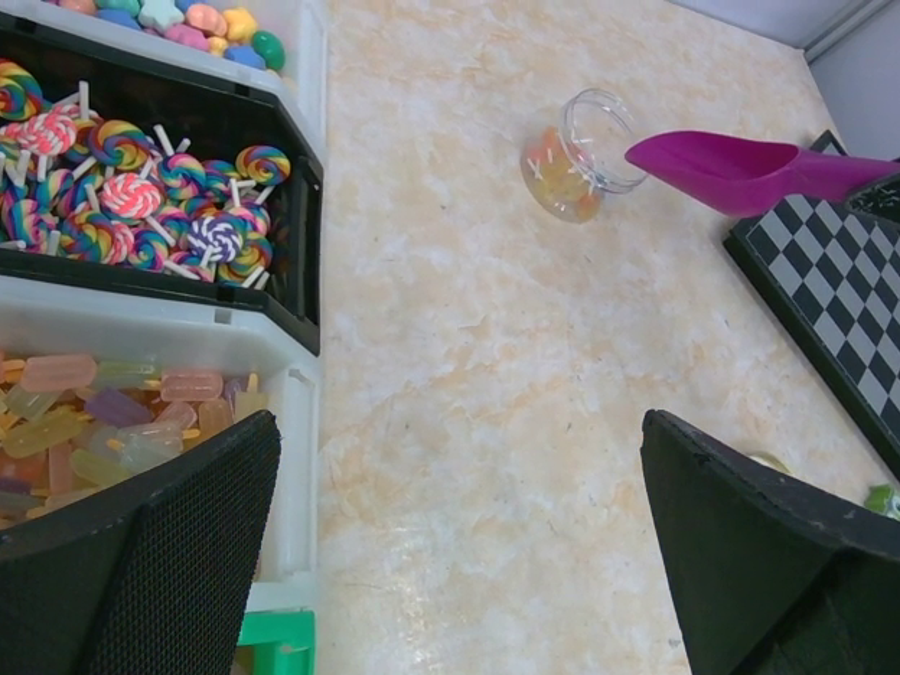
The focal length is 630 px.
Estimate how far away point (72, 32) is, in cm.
27.0
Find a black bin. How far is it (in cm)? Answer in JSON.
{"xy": [231, 116], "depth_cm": 31.1}
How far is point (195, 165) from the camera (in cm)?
32.0
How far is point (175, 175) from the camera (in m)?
0.316
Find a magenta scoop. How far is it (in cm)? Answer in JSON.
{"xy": [740, 173], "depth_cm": 42.4}
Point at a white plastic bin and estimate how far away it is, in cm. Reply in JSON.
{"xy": [19, 316], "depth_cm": 23.4}
